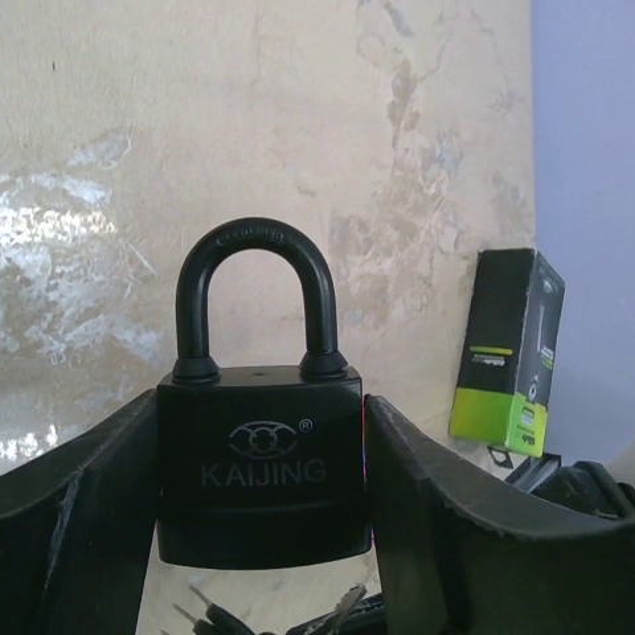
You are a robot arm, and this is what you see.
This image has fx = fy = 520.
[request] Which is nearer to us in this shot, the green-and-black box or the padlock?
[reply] padlock
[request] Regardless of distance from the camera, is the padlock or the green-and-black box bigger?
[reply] green-and-black box
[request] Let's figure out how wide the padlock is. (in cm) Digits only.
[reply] 5.1
